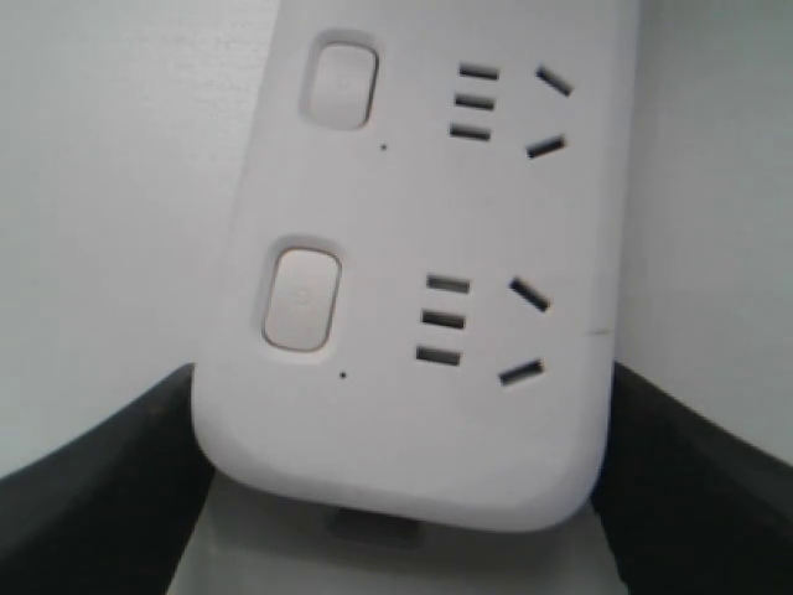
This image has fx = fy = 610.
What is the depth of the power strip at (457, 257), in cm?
10.0
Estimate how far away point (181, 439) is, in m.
0.10
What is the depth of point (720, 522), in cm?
7.7
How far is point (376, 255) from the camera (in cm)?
9.7
